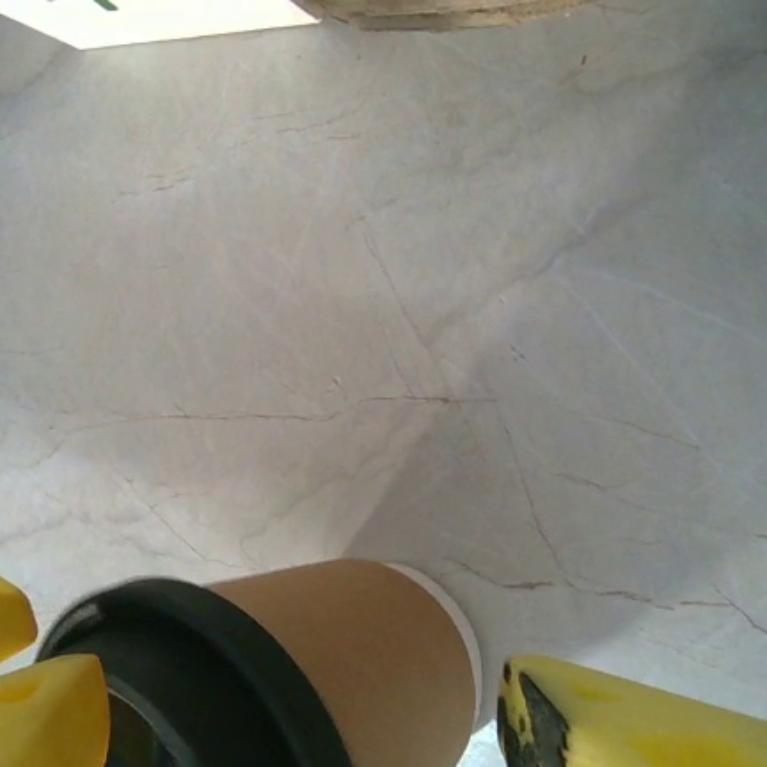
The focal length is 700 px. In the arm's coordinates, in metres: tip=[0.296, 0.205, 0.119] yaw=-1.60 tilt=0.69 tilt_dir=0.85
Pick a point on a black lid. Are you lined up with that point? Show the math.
Black lid: pixel (229, 762)
Spot straight below the gripper: (522, 544)
Error right in the picture ≈ -0.018 m
Error up in the picture ≈ -0.019 m
Picture right, in the arm's axes = (cos(yaw), sin(yaw)) = (cos(-1.60), sin(-1.60)) = (-0.029, -1.000)
Picture up, in the arm's axes = (-sin(yaw), cos(yaw)) = (1.000, -0.029)
Move = error right × picture right + error up × picture up = -0.018 × (-0.029, -1.000) + (-0.019) × (1.000, -0.029) = (-0.018, 0.019) m
Goal = tip + move = (0.296, 0.205) + (-0.018, 0.019) = (0.278, 0.224) m
Length of the move = √((-0.018)² + 0.019²) = 0.026 m
Lined up (within 0.02 m)? 0.026 ≥ 0.02, so no
